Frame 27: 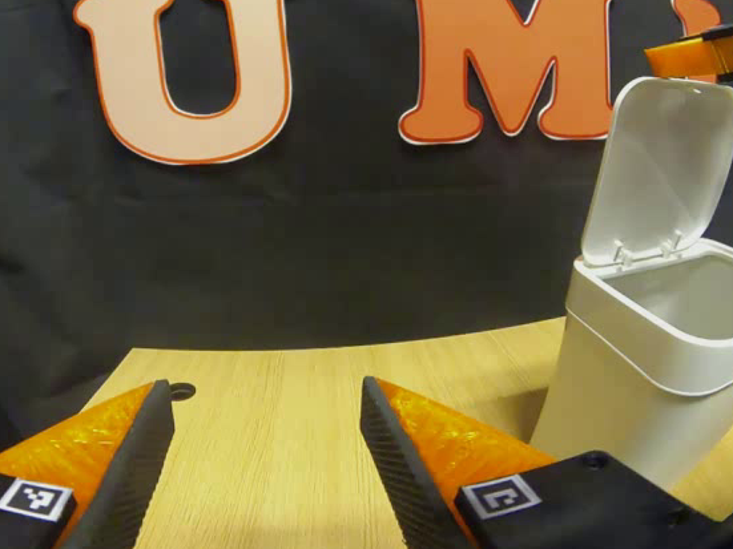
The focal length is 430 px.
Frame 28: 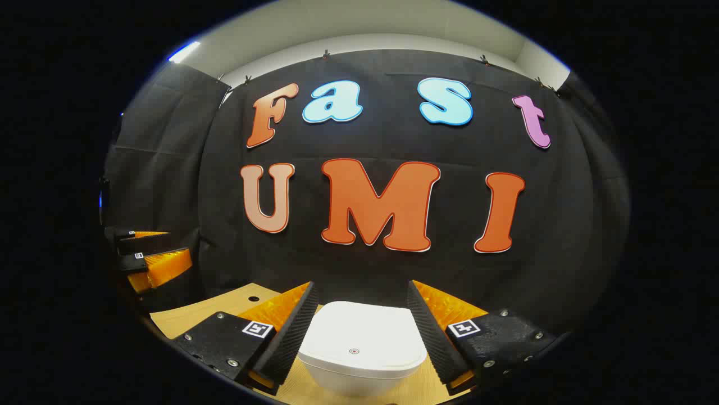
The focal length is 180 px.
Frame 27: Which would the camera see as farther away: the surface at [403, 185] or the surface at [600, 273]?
surface at [403, 185]
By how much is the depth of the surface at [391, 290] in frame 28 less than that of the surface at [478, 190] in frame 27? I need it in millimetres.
107
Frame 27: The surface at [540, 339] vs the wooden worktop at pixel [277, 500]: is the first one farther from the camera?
yes
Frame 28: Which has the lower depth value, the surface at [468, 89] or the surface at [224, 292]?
surface at [468, 89]
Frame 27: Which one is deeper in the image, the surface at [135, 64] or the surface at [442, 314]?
surface at [442, 314]
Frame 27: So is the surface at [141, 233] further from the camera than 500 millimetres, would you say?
yes
